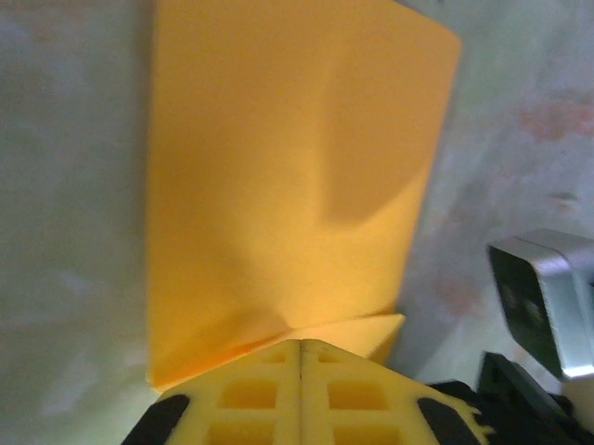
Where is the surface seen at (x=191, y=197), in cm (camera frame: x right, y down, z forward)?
(-2.5, -0.6, 8.8)

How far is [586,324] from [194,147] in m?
0.122

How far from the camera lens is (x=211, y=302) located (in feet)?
0.320

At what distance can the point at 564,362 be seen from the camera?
0.114 m

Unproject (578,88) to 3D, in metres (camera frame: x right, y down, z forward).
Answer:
(0.187, -0.089, 0.240)

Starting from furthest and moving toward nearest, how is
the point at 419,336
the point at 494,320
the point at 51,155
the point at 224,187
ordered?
the point at 494,320
the point at 419,336
the point at 224,187
the point at 51,155

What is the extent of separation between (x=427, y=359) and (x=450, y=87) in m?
0.133

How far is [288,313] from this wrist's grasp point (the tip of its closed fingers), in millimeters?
21

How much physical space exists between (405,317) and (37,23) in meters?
0.159

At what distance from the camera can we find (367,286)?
139 millimetres

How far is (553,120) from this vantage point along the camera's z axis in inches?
8.89

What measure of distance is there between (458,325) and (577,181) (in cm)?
18.3

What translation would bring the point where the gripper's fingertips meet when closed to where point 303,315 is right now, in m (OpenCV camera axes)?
(0.001, 0.001, 0.026)

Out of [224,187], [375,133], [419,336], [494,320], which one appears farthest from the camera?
[494,320]

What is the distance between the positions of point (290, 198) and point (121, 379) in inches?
2.48

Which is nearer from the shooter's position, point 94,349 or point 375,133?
point 94,349

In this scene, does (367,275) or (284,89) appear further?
(367,275)

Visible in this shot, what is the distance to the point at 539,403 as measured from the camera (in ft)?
0.447

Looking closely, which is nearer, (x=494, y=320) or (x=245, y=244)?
(x=245, y=244)

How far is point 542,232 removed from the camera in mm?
137

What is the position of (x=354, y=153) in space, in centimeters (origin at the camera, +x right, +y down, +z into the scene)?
(1.8, -2.2, 11.7)

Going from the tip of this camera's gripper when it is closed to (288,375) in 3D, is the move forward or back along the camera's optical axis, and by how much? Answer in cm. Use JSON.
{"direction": "back", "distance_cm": 2.4}

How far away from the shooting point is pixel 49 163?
0.068 meters

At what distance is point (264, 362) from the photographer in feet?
0.256

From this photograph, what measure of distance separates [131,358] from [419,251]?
0.121 meters

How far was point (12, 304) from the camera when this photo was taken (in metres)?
0.070

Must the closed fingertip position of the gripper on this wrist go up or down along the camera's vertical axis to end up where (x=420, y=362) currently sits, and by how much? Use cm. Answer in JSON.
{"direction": "down", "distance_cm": 4.2}
